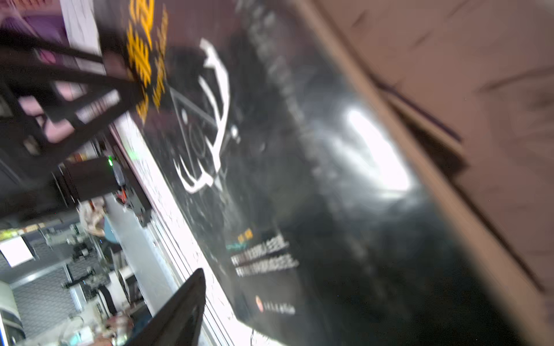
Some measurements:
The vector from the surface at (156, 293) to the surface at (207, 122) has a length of 21.2 inches.
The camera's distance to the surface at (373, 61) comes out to 2.6 inches.
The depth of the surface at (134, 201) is 12.5 inches.
